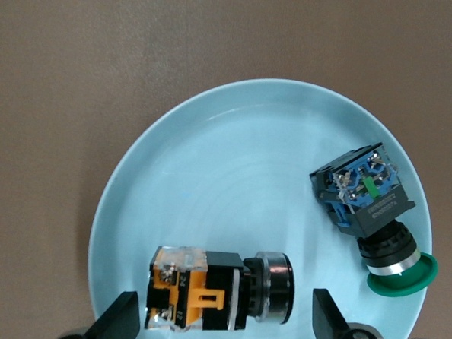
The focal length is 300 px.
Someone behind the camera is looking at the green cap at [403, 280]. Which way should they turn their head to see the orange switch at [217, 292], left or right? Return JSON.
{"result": "left"}
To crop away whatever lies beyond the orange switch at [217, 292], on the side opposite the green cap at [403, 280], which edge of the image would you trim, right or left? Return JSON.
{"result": "left"}
